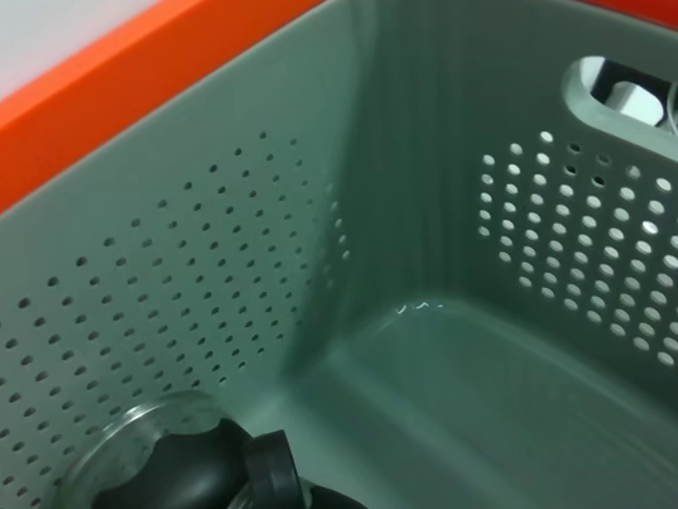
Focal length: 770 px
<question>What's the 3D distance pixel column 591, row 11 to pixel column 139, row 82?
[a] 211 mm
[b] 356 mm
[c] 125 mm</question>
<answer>[c]</answer>
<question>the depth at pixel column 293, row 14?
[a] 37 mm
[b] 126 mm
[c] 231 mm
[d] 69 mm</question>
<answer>[c]</answer>
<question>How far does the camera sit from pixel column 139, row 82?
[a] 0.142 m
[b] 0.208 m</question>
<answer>[b]</answer>
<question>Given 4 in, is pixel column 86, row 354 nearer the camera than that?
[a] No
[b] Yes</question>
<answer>[a]</answer>
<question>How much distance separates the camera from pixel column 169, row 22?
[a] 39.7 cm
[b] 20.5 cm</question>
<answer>[b]</answer>
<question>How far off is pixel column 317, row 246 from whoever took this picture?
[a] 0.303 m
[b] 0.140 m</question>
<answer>[a]</answer>
